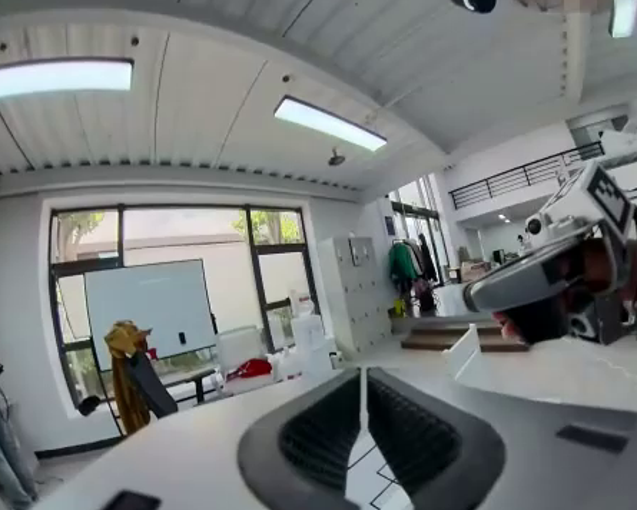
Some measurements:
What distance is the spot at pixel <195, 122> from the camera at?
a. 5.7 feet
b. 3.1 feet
a
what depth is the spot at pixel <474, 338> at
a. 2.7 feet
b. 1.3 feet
a
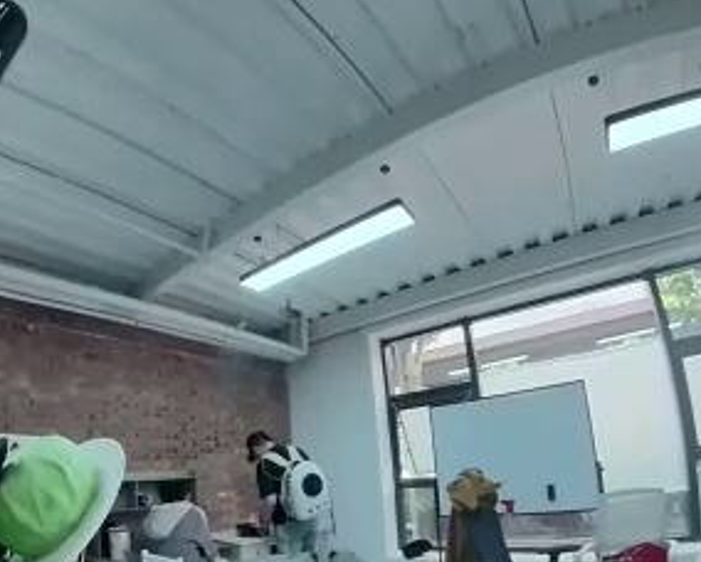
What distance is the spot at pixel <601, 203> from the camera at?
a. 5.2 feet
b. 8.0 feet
b
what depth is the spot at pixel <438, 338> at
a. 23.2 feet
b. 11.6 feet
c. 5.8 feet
b
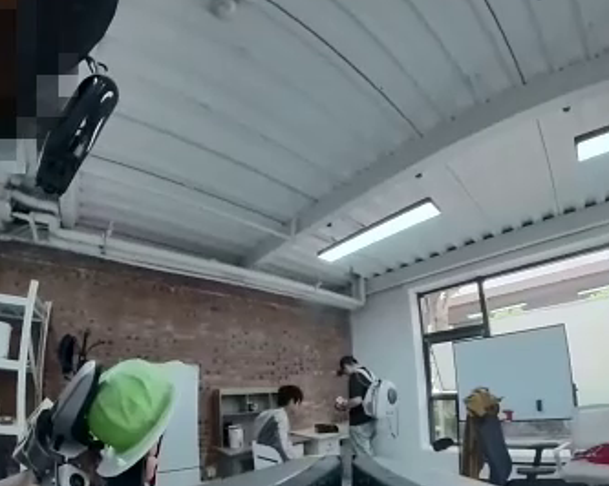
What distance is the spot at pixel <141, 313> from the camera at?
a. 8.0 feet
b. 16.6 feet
a
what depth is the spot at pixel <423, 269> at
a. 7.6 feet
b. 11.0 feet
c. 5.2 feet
b
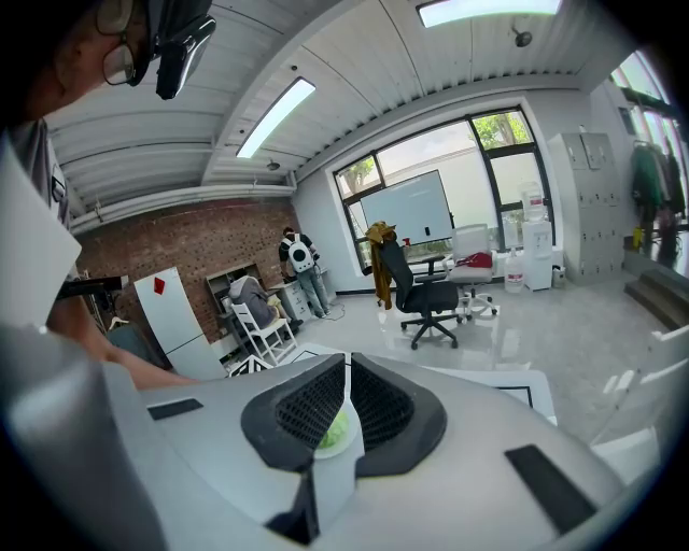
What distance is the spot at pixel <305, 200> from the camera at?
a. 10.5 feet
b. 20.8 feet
a
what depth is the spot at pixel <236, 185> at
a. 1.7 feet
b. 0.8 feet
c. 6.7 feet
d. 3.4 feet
c
